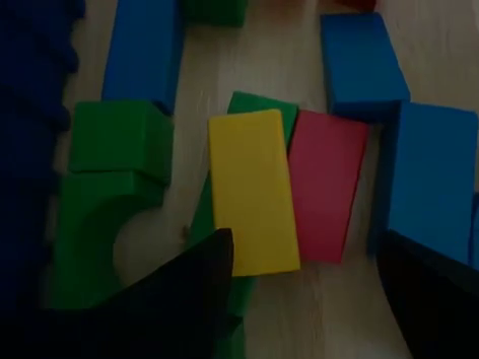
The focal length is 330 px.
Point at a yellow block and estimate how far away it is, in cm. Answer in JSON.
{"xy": [254, 191], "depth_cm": 12.2}
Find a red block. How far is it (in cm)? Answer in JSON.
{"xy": [326, 183], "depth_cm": 13.4}
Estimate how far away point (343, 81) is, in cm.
13.5
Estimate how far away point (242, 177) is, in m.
0.123
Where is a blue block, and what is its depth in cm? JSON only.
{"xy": [428, 177], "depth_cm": 11.9}
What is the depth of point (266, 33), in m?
0.167
